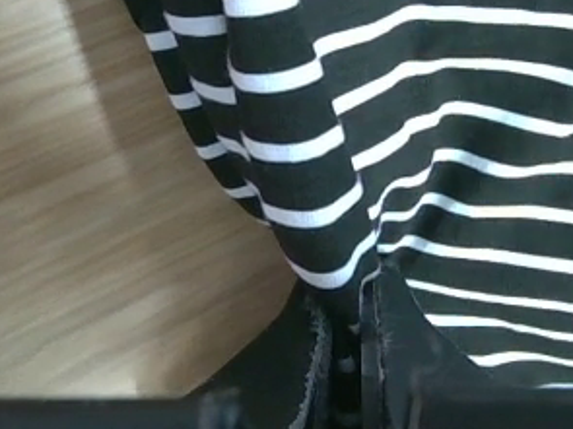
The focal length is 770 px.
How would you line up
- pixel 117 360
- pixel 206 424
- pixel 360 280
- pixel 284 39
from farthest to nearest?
pixel 117 360, pixel 360 280, pixel 284 39, pixel 206 424

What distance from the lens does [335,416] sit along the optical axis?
4.49 inches

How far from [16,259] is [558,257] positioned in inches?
3.96

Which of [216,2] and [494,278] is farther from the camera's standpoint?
[494,278]

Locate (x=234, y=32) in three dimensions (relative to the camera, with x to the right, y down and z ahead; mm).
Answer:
(-7, -25, 103)

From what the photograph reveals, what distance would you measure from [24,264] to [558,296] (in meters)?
0.102

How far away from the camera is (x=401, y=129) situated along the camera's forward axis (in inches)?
5.11

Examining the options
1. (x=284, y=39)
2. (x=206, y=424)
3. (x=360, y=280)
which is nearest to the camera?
(x=206, y=424)

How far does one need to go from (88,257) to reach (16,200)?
0.016m

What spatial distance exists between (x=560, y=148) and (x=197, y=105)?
68 mm

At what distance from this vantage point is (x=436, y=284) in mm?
149

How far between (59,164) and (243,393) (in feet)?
0.199

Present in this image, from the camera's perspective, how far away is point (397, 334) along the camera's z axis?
101 mm

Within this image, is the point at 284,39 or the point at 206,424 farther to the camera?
the point at 284,39

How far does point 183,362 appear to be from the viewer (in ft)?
0.500

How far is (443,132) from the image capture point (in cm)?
13.8

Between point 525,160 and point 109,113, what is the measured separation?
0.246 feet

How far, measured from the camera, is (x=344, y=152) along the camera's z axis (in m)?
0.116

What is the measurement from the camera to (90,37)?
0.398ft

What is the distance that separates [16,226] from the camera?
5.03 inches

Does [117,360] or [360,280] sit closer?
[360,280]

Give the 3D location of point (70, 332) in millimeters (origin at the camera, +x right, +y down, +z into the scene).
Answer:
(-37, 21, 140)

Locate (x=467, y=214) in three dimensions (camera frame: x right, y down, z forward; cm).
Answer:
(3.5, 0.0, 14.3)
